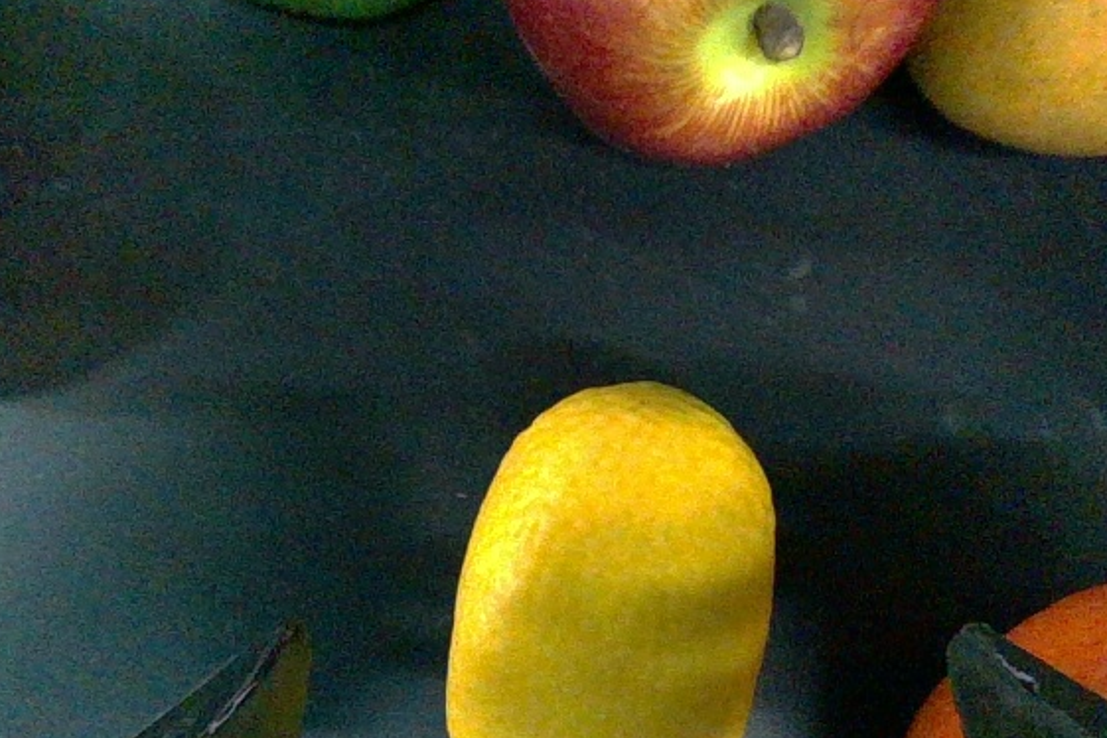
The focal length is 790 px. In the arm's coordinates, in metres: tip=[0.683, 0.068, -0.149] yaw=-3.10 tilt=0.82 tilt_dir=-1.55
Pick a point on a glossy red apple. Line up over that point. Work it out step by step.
Glossy red apple: pixel (717, 62)
Where the gripper would land: (611, 658)
Gap right in the image ≈ 0.017 m
Gap up in the image ≈ 0.095 m
Image right, in the arm's axes = (cos(yaw), sin(yaw)) = (cos(-3.10), sin(-3.10)) = (-0.999, -0.042)
Image up, in the arm's axes = (-sin(yaw), cos(yaw)) = (0.042, -0.999)
Move = gap right × image right + gap up × image up = 0.017 × (-0.999, -0.042) + 0.095 × (0.042, -0.999) = (-0.013, -0.096) m
Goal = tip + move = (0.683, 0.068) + (-0.013, -0.096) = (0.670, -0.028) m
Length of the move = √((-0.013)² + (-0.096)²) = 0.097 m
Lined up to begin with (within 0.02 m)? 0.097 ≥ 0.02, so no
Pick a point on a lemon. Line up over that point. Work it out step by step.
Lemon: pixel (608, 626)
Where the gripper would land: (611, 658)
Gap right in the image ≈ 0.000 m
Gap up in the image ≈ 0.004 m
Image right, in the arm's axes = (cos(yaw), sin(yaw)) = (cos(-3.10), sin(-3.10)) = (-0.999, -0.042)
Image up, in the arm's axes = (-sin(yaw), cos(yaw)) = (0.042, -0.999)
Move = gap right × image right + gap up × image up = 0.000 × (-0.999, -0.042) + 0.004 × (0.042, -0.999) = (0.000, -0.004) m
Goal = tip + move = (0.683, 0.068) + (0.000, -0.004) = (0.683, 0.064) m
Length of the move = √(0.000² + (-0.004)²) = 0.004 m
Lined up to begin with (within 0.02 m)? 0.004 < 0.02, so yes
